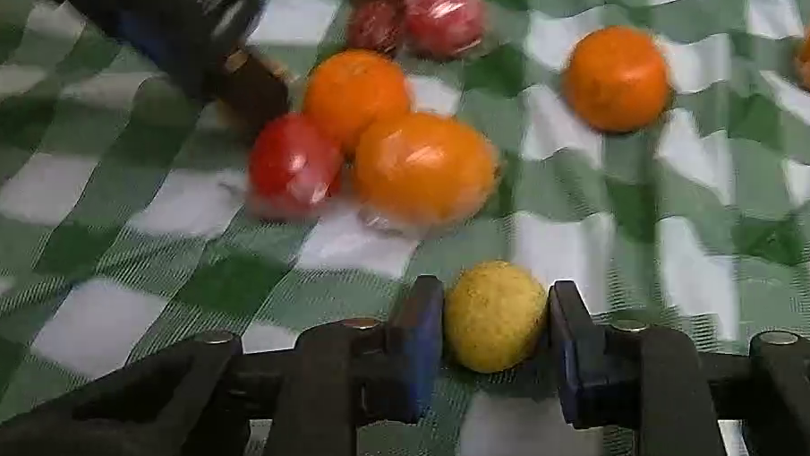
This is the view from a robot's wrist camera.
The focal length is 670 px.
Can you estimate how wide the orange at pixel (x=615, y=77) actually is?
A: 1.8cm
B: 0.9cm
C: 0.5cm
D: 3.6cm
D
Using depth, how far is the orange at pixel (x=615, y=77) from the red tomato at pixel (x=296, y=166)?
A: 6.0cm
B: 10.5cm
B
